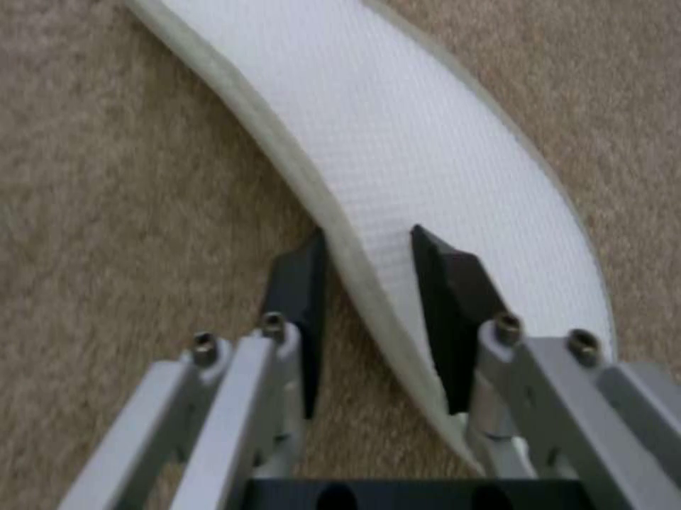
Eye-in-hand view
**Question:** Please tell me the depth of the bent sole near column 440, row 163 as seen from the camera.
**Answer:** ~15.9 cm.

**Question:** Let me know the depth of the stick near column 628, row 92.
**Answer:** I don't see the stick anywhere in the frame.

